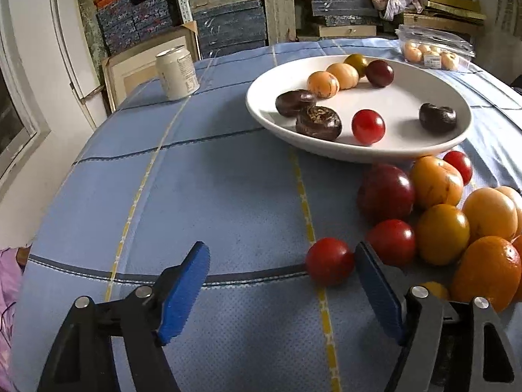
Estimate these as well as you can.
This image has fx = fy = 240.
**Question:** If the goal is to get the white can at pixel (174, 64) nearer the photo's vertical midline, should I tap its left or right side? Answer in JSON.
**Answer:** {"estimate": "left"}

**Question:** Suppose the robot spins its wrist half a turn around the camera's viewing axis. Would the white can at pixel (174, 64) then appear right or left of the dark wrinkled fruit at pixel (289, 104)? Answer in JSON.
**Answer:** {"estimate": "right"}

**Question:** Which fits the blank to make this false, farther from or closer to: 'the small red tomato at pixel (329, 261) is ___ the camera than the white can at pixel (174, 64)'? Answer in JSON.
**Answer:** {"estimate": "farther from"}

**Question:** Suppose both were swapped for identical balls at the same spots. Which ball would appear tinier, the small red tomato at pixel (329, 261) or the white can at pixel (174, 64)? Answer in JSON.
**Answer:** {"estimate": "the white can"}

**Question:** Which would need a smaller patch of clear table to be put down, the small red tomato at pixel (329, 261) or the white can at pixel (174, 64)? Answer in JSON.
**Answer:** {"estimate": "the small red tomato"}

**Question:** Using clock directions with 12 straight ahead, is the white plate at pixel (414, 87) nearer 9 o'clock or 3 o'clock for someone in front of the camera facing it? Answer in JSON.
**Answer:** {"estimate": "9 o'clock"}

